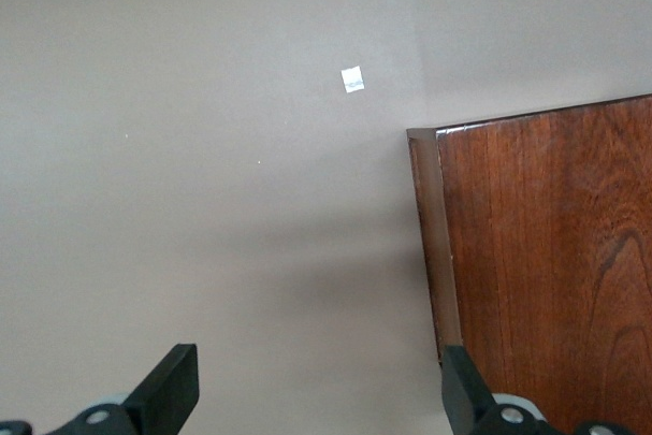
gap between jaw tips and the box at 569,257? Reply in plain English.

The gap between the jaw tips and the box at 569,257 is about 27.9 centimetres.

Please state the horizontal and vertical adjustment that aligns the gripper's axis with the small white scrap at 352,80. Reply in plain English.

The alignment correction needed for the small white scrap at 352,80 in the end effector's frame is 1.7 centimetres right and 18.0 centimetres up.

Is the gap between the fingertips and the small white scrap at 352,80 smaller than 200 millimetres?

No

